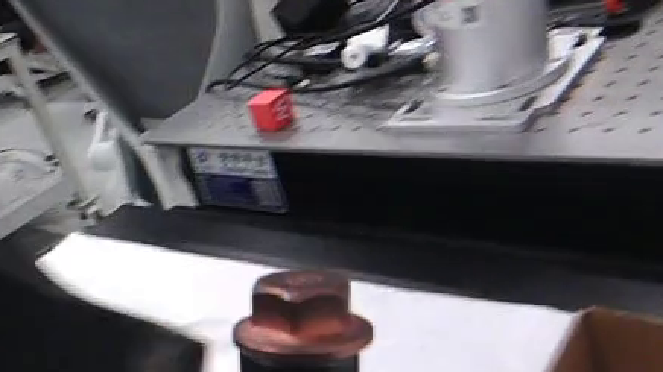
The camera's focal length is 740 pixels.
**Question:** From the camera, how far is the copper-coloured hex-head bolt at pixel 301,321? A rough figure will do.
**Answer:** Around 10 centimetres

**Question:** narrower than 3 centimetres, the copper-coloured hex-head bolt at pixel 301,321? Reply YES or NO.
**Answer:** YES

